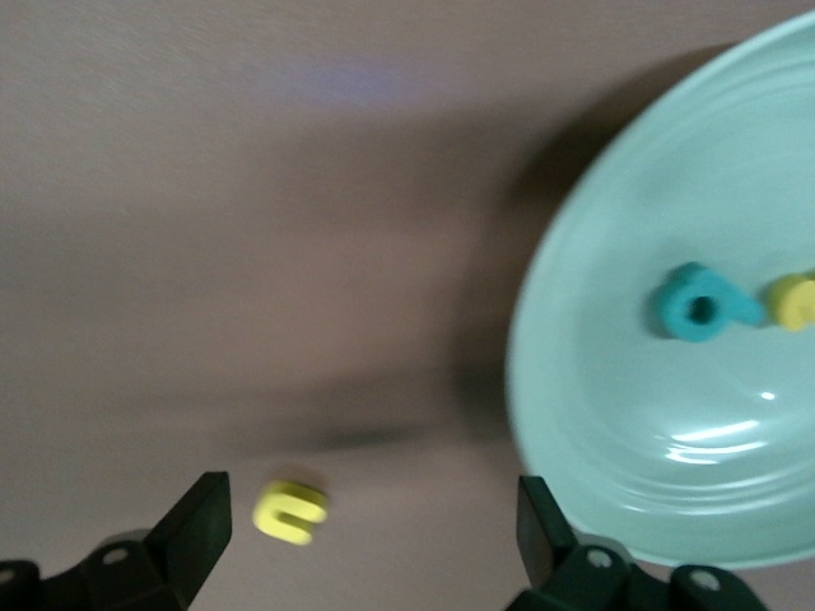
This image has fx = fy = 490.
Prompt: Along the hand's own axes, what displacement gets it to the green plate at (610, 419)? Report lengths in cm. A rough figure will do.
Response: right by 9 cm; up by 1 cm; forward by 2 cm

